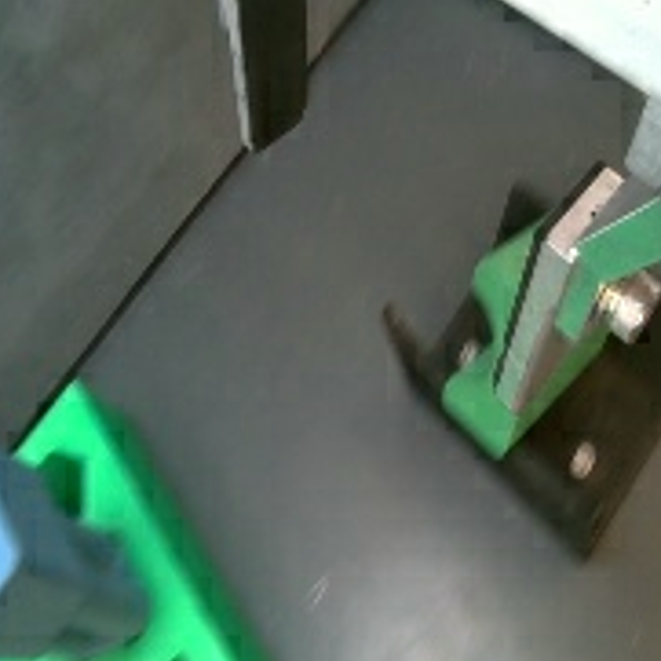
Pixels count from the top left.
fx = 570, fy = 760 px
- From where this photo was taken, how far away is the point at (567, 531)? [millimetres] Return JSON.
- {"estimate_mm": 261}
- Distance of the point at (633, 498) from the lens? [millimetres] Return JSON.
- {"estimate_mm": 286}
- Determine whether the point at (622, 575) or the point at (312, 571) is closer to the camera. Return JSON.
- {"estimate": "point at (622, 575)"}
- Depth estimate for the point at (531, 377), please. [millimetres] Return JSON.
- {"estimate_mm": 122}
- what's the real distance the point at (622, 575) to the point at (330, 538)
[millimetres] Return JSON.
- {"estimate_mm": 155}
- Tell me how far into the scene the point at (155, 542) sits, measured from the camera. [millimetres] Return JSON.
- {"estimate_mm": 310}
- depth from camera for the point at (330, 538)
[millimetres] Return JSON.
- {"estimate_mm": 331}
